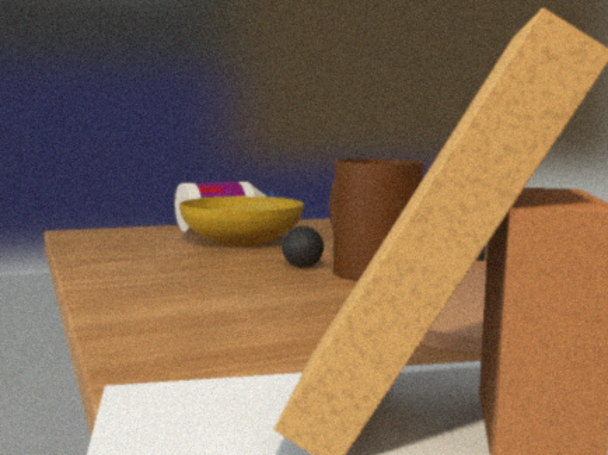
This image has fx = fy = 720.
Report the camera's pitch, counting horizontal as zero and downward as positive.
9 deg
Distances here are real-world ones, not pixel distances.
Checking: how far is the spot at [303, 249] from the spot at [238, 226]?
12 cm
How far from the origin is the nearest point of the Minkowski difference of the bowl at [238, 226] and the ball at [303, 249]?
7 cm
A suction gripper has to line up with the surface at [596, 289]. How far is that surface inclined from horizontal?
90 deg
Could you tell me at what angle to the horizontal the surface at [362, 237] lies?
90 deg
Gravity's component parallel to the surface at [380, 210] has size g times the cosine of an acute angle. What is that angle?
0 deg
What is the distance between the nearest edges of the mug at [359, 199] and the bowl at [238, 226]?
7 cm
